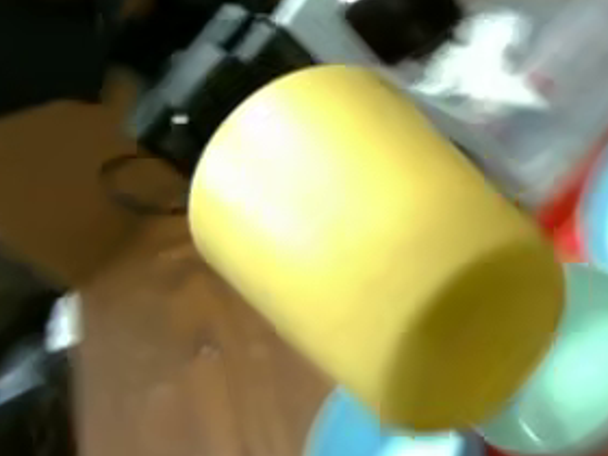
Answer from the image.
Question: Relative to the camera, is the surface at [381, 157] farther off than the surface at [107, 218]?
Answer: No.

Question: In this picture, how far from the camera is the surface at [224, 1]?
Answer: Roughly 31.1 centimeters.

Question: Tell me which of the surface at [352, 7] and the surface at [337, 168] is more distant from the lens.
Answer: The surface at [352, 7].

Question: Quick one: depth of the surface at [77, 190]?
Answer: Roughly 91.0 centimeters.

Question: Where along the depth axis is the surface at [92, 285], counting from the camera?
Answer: Roughly 97.0 centimeters.

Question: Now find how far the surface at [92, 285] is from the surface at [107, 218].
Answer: Roughly 9.3 centimeters.

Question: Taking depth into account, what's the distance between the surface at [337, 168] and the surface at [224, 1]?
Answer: Roughly 16.5 centimeters.

